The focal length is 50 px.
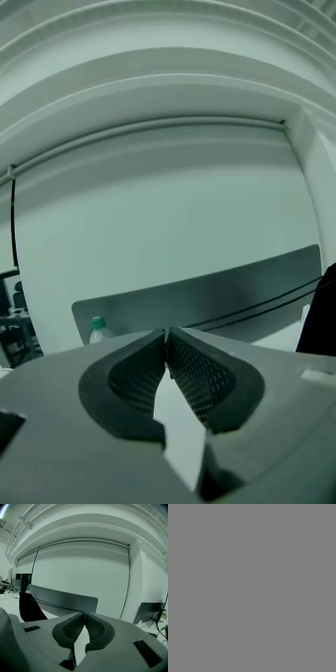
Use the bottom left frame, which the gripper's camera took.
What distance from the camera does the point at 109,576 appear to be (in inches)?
22.08

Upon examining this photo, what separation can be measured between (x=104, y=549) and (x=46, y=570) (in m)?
0.919

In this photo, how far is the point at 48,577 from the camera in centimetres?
70.2

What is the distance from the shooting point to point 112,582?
558 mm

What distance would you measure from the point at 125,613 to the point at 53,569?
46.58 inches

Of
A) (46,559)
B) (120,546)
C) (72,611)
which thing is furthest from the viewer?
(46,559)

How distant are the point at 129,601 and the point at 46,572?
4.140ft

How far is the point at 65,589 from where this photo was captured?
25.91 inches

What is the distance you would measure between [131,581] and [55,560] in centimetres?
110.1

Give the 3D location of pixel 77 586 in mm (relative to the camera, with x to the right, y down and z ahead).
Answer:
(-82, -19, 630)

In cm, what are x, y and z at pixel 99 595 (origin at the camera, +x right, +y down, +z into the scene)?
(18.4, 9.6, 59.3)

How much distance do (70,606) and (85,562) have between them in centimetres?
54.0

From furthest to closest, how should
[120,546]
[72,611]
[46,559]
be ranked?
[46,559], [120,546], [72,611]

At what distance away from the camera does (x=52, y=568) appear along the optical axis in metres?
0.683

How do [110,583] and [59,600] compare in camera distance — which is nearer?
[59,600]

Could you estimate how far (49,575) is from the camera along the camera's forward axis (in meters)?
0.697

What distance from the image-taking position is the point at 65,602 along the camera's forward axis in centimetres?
37.7

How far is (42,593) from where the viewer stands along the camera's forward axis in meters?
0.414

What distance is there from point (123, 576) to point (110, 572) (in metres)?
0.185

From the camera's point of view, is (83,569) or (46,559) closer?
(83,569)

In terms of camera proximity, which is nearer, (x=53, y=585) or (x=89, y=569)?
(x=89, y=569)

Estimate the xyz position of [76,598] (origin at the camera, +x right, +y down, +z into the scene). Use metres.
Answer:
(-0.057, 0.074, 0.361)

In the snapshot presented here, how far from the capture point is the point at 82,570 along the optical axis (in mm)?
611
